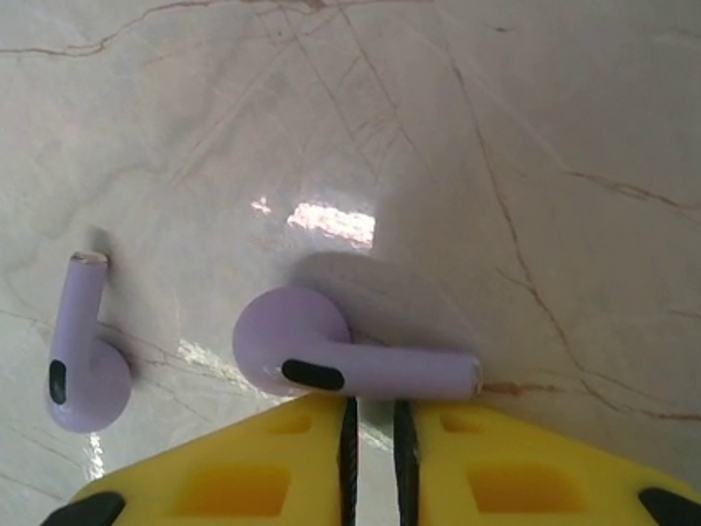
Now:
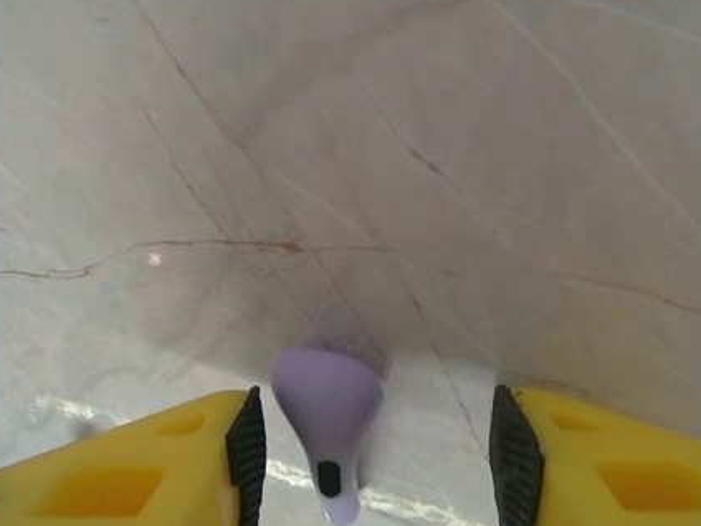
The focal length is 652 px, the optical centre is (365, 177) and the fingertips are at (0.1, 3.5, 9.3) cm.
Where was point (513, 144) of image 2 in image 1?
out of view
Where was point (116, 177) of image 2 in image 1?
out of view
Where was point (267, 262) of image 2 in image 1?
[287, 23]
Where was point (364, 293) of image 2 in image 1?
[396, 61]
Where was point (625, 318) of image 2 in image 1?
out of view
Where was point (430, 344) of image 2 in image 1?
[473, 131]
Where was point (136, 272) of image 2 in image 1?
[150, 43]
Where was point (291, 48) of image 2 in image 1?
out of view
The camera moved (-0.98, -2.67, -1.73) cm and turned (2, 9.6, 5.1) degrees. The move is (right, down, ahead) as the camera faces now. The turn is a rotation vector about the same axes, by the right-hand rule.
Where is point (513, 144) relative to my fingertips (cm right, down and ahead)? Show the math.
Same point in image 1: out of view, so can't triangulate
Depth by eye ~ 8.0 cm
Right of the camera = (x - centre x) * depth / focal length = (513 - 365) * 8.0 / 652 = 1.8 cm
Down from the camera = (y - centre y) * depth / focal length = (144 - 177) * 8.0 / 652 = -0.4 cm
Offset = (right, down, depth) - fingertips = (1.8, -0.4, 8.0) - (0.1, 3.5, 9.3) = (1.7, -3.9, -1.3) cm
Between the fingers? no
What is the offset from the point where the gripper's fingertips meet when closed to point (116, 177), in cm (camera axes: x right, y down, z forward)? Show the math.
Same point in image 1: out of view, so can't triangulate
Depth by eye ~ 9.6 cm
Right of the camera = (x - centre x) * depth / focal length = (116 - 365) * 9.6 / 652 = -3.7 cm
Down from the camera = (y - centre y) * depth / focal length = (177 - 177) * 9.6 / 652 = 0.0 cm
Offset = (right, down, depth) - fingertips = (-3.7, 0.0, 9.6) - (0.1, 3.5, 9.3) = (-3.8, -3.5, 0.3) cm
Between the fingers? no
